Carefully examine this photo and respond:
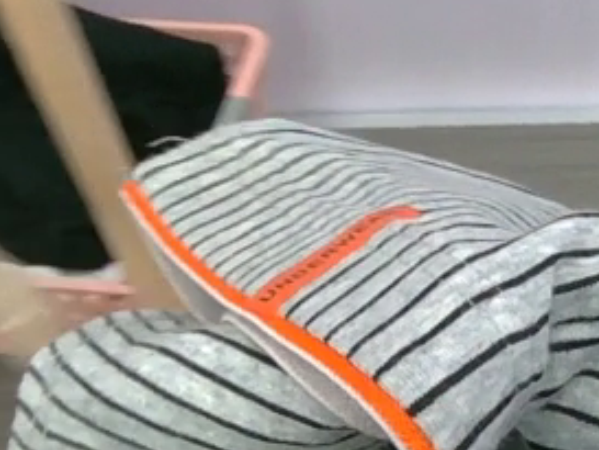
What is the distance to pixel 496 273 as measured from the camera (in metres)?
0.125

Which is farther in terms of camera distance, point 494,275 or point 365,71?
point 365,71

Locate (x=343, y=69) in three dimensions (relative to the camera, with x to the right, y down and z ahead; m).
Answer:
(0.033, -0.105, 0.670)

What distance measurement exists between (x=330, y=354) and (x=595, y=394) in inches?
1.53

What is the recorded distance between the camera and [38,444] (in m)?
0.166

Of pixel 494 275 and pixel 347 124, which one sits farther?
pixel 347 124

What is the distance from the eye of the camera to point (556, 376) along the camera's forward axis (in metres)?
0.127

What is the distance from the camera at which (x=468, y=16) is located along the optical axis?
62.5 centimetres

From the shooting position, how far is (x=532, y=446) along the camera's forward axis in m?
0.131

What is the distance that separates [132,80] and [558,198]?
0.867 ft

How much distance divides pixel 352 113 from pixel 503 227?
1.801 ft

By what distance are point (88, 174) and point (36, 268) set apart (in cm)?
20.8

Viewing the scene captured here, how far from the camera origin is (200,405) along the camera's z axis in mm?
145

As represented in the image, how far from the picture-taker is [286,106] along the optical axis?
69.9cm

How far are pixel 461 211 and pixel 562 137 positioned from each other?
508 millimetres

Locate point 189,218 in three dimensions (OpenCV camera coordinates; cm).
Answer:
(-1.7, -0.1, 16.0)

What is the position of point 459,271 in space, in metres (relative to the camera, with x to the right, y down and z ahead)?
(0.022, 0.006, 0.127)

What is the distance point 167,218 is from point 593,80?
54.2cm

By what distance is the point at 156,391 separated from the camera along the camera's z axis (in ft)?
0.491

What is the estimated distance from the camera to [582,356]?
0.128 m
